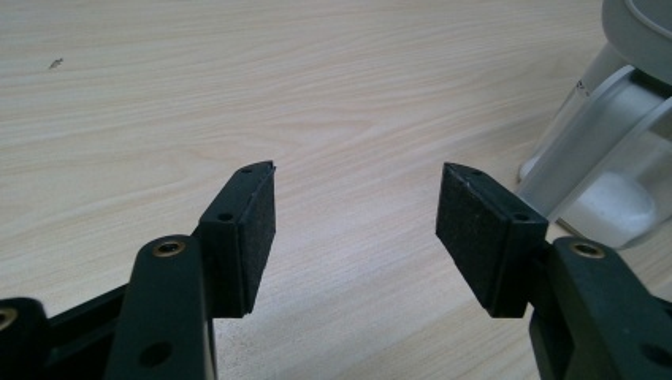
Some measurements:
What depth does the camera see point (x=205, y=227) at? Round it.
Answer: ~8 centimeters.
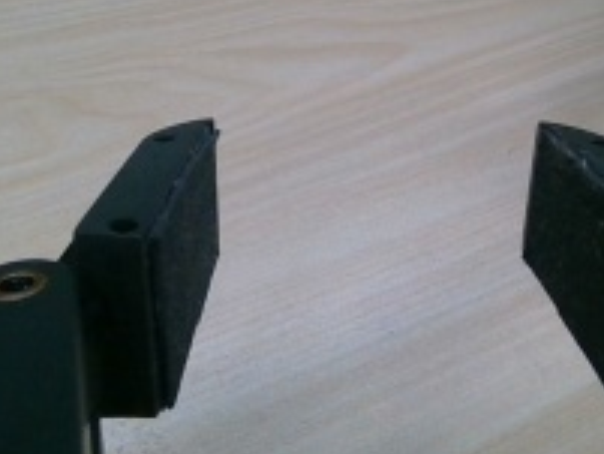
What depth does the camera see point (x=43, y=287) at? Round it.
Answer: ~8 centimeters.
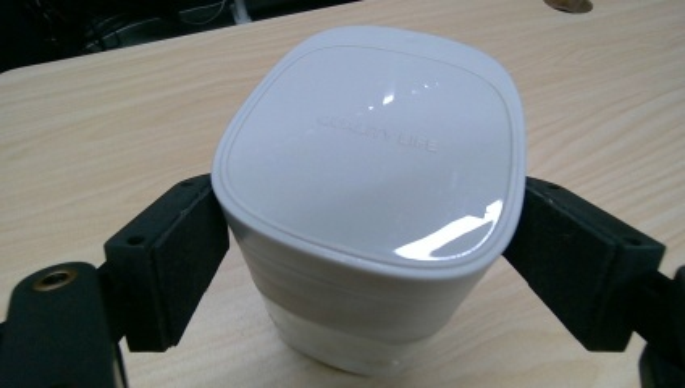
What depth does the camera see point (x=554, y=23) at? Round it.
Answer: ~35 centimeters.
